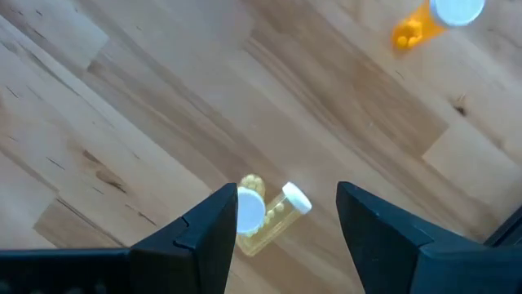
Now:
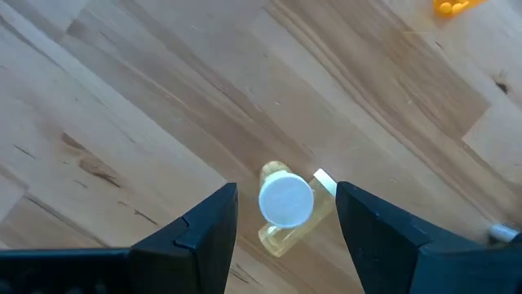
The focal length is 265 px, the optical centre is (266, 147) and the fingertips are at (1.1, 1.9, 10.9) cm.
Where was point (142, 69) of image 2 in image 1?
[144, 99]
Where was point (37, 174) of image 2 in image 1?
[65, 181]
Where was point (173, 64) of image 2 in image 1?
[169, 95]
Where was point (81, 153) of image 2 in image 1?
[97, 165]
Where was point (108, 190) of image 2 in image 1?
[118, 196]
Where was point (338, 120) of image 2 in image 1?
[306, 140]
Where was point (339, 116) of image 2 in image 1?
[307, 136]
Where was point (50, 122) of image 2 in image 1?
[73, 141]
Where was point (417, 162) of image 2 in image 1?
[379, 177]
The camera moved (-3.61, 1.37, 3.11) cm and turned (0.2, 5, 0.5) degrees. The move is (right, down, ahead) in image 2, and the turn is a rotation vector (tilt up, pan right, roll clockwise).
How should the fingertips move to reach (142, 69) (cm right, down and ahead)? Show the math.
In image 1: (144, 99)
Lens distortion: small
Without the rotation = (144, 99) rotated by (-0.2, -5, -0.5) degrees = (114, 99)
Disparity in y = 99 − 69 = 30 px
Pixels from centre = 99 − 147 = -48 px
Depth = (focal length × move down − pixels from centre × move ahead) ÷ disparity = (265 × 1.37 − (-48) × 3.11) ÷ 30 = (363.05 − (-149.28)) ÷ 30 = 512.33 ÷ 30 = 17.1 cm
Right of the camera = (x − centre x) × depth ÷ focal length = (142 − 266) × 17.1 ÷ 265 = -8.0 cm
Down from the camera = (y − centre y) × depth ÷ focal length = (69 − 147) × 17.1 ÷ 265 = -5.0 cm
From the fingertips = (right, down, depth) − fingertips = (-8.0, -5.0, 17.1) − (1.1, 1.9, 10.9) = (-9.1, -6.9, 6.2) cm
Would the fingertips close on that exact spot? no
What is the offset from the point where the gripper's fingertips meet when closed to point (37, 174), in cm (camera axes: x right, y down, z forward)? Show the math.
In image 1: (65, 181)
Lens distortion: small
Without the rotation = (65, 181) rotated by (-0.2, -5, -0.5) degrees = (26, 187)
Disparity in y = 187 − 174 = 13 px
Pixels from centre = 187 − 147 = 40 px
Depth = (focal length × move down − pixels from centre × move ahead) ÷ disparity = (265 × 1.37 − 40 × 3.11) ÷ 13 = (363.05 − 124.4) ÷ 13 = 238.65 ÷ 13 = 18.4 cm
Right of the camera ≈ -16.1 cm
Down from the camera ≈ 1.9 cm
From the fingertips = (right, down, depth) − fingertips = (-16.1, 1.9, 18.4) − (1.1, 1.9, 10.9) = (-17.2, 0.0, 7.5) cm
Would the fingertips close on that exact spot? no
